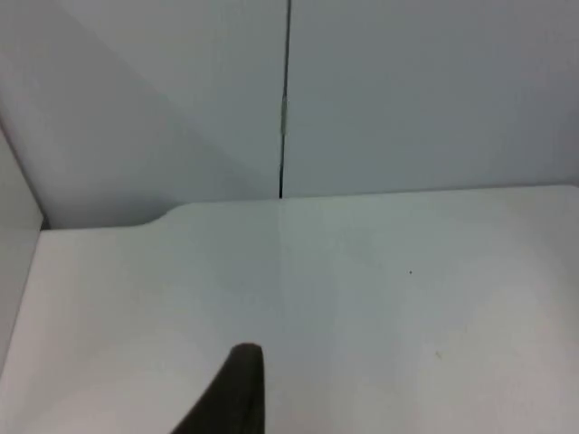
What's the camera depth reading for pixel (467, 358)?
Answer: ~0.530m
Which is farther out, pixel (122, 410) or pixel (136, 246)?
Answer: pixel (136, 246)
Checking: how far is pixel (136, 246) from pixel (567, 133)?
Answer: ~0.494m
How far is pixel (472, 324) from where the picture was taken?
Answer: ~0.555m
